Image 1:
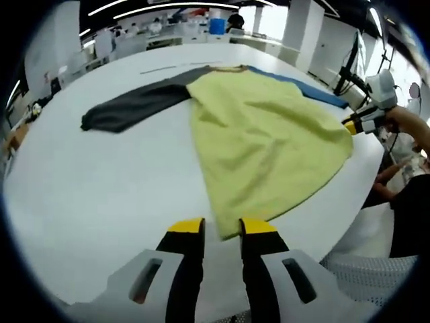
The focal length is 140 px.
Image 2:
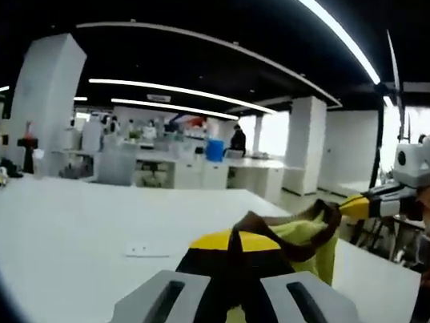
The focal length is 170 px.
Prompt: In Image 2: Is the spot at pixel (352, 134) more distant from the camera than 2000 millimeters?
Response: yes

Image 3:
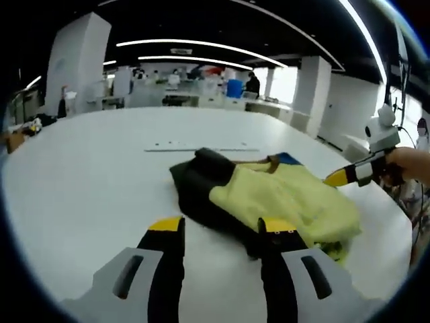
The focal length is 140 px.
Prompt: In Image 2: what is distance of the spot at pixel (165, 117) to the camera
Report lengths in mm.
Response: The camera sees the spot at pixel (165, 117) at a depth of 6457 millimeters.

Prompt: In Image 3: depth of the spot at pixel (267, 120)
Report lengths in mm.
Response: The camera is separated from the spot at pixel (267, 120) by 794 millimeters.

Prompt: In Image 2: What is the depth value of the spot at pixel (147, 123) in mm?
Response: The camera's distance to the spot at pixel (147, 123) comes out to 6084 millimeters.

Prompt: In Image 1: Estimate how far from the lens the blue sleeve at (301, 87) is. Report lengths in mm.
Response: Seen from the camera, the blue sleeve at (301, 87) lies at a depth of 362 millimeters.

